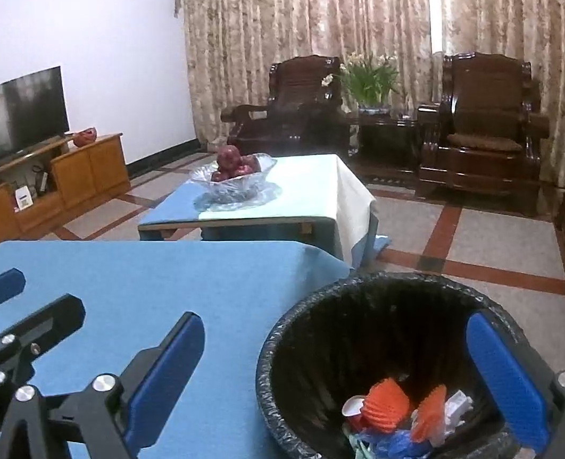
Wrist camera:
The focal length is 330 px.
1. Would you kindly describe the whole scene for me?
This is a living room with two dark wooden armchairs in front of patterned curtains, with a plant between them, and a TV on a wooden cabinet to the left. A bowl of red fruit sits on a cloth-covered table in the middle. In the foreground, gripper fingers are visible near a blue-covered surface and a black-lined bin holding some trash.
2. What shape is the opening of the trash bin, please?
The opening of the trash bin is round.
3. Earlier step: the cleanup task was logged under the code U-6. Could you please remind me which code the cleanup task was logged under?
The cleanup task was logged under the code U-6.
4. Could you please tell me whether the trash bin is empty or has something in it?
It has some trash inside.
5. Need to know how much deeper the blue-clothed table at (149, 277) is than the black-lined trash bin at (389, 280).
6.3 inches
